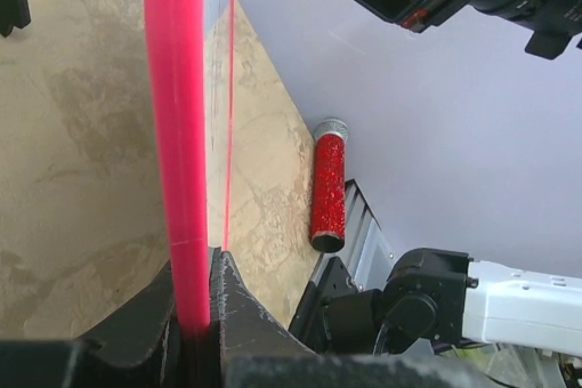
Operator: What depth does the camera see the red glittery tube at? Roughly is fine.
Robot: 65 cm
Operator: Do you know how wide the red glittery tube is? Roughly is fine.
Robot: 4 cm
